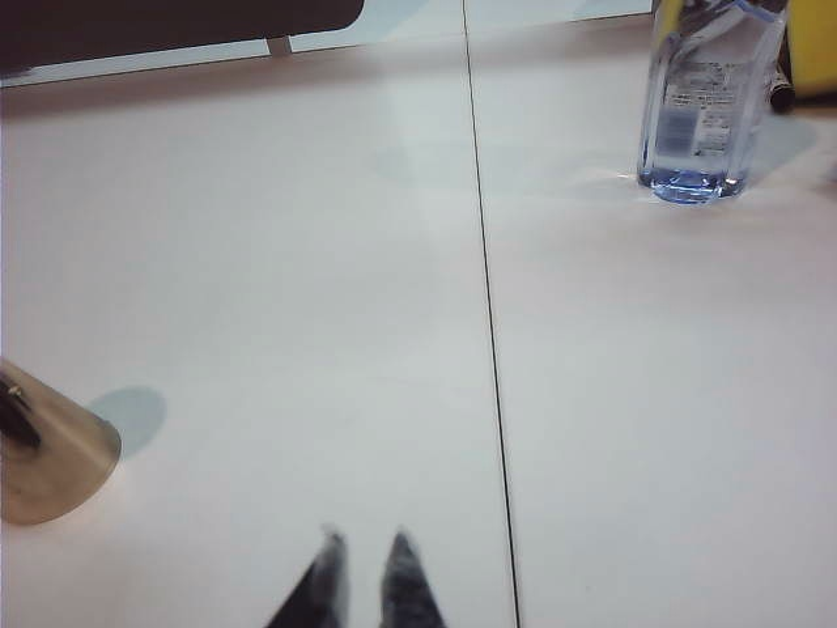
**Find the displacement vector from the gripper fingertips to the bottle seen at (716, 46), in cm, with components along the camera axes, x right, y down, z forward.**
(15.2, -16.9, 20.0)

**Find the displacement vector from the gripper fingertips to the shiny gold metal jigger, in cm, with components along the camera axes, x right, y down, z forward.**
(-13.4, 1.8, 13.8)

